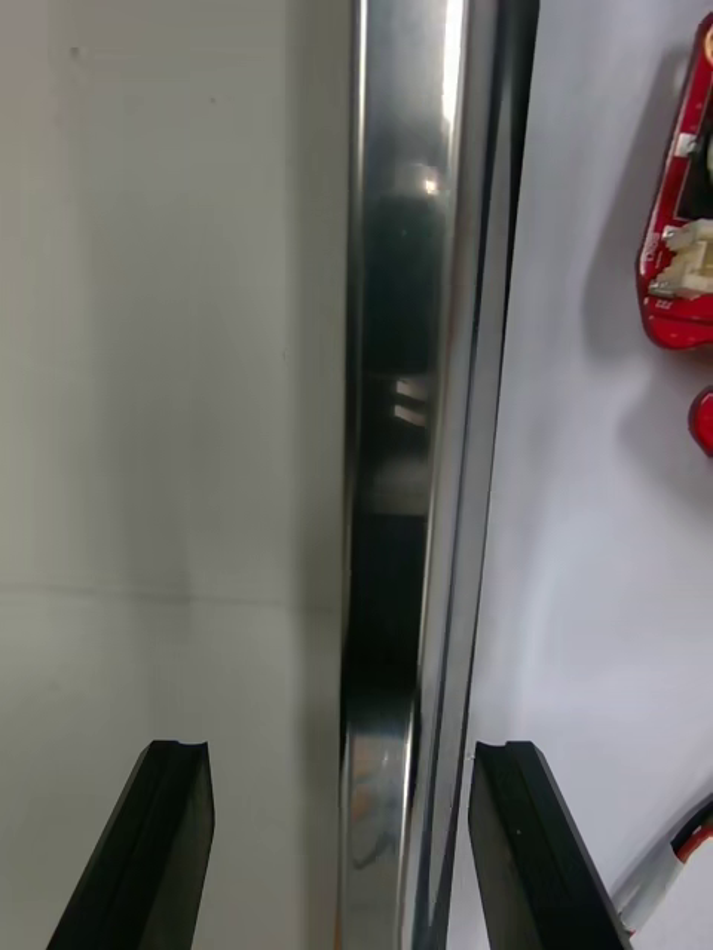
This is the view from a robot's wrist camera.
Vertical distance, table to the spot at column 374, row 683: 1.3 inches
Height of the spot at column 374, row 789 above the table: 1.3 inches
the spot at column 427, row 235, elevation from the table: 1.2 inches
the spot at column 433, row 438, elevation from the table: 1.3 inches
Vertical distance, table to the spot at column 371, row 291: 1.2 inches
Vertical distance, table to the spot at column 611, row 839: 0.0 inches
